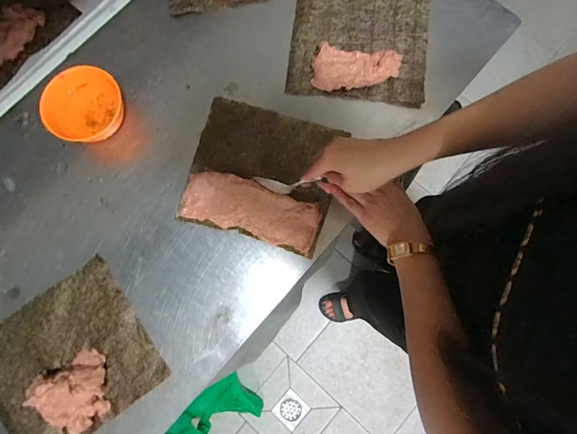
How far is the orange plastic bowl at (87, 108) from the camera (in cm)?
48.3
